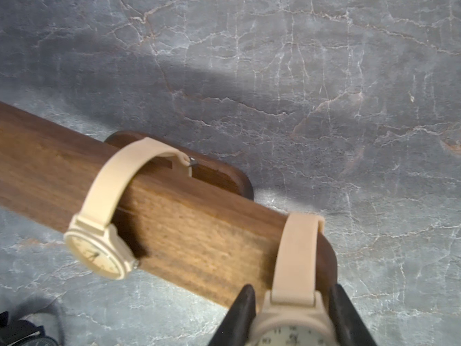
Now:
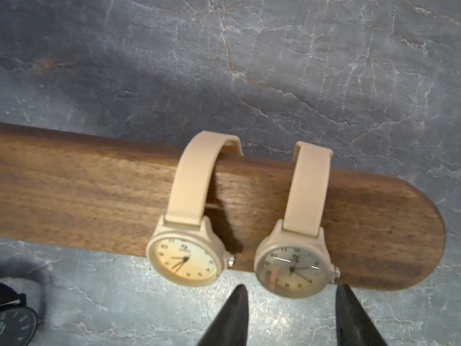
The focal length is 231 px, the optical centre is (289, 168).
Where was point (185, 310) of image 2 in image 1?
[175, 318]
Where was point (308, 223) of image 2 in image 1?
moved
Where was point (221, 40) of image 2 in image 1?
[156, 65]
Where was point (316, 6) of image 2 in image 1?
[234, 8]
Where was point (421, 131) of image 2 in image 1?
[361, 102]
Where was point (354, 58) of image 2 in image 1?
[279, 47]
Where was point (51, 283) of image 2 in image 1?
[63, 313]
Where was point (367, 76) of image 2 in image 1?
[296, 61]
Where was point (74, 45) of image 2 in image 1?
[38, 104]
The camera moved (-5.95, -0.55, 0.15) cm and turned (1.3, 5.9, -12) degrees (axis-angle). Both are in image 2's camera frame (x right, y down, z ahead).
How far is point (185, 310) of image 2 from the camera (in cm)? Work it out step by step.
Match in image 1: (175, 318)
Lens distortion: small, but non-square pixels can throw off triangulation
Estimated depth ≈ 18.3 cm
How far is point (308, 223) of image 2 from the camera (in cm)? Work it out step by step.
Match in image 1: it moved, so can't triangulate
Estimated depth ≈ 9.1 cm
